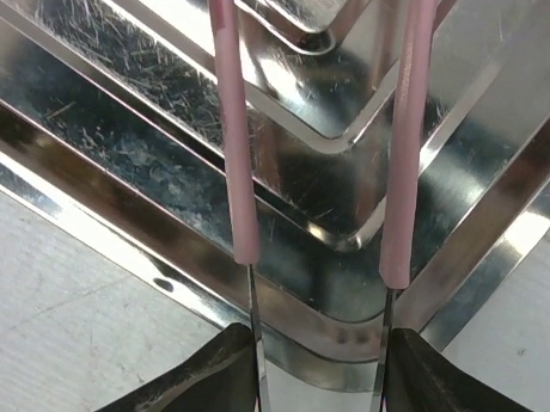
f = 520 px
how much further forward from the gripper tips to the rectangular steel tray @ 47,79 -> Approximately 6.1 centimetres.
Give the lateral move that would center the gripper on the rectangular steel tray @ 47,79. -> Left by 8.2 centimetres.
